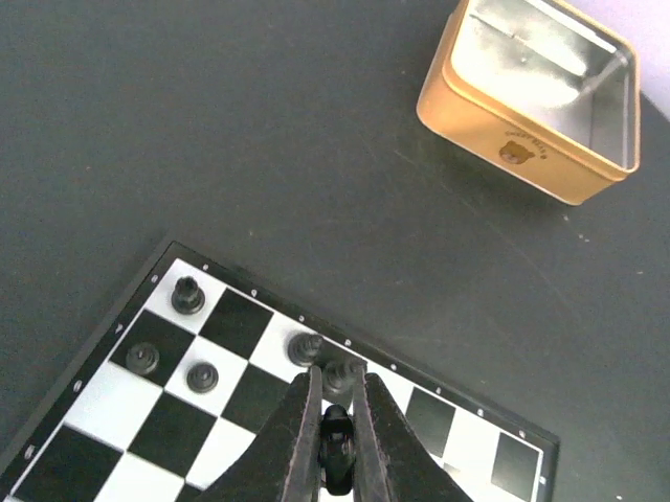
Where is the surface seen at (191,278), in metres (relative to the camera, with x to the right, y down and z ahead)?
(-0.073, 0.012, 0.206)

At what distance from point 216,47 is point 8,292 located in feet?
0.740

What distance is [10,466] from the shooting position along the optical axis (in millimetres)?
179

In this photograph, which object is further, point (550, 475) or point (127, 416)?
point (550, 475)

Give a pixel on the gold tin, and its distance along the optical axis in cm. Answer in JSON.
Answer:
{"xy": [503, 140], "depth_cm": 34.1}

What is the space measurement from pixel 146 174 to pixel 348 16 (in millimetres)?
249

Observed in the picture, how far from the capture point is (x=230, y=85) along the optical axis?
31.2 cm

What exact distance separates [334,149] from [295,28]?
0.413ft

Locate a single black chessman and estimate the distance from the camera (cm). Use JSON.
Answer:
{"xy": [335, 445], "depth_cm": 8.3}

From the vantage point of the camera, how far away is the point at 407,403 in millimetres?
242

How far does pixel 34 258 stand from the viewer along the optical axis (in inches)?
8.90

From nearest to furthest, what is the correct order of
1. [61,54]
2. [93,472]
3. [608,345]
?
[93,472], [61,54], [608,345]

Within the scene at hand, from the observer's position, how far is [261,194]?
284 millimetres

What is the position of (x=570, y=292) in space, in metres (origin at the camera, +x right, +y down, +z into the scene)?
(0.192, 0.032, 0.336)

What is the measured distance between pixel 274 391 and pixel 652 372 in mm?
310

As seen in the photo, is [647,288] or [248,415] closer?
[248,415]

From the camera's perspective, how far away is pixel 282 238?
0.905ft

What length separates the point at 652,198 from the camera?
0.420 m

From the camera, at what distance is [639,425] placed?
1.002ft
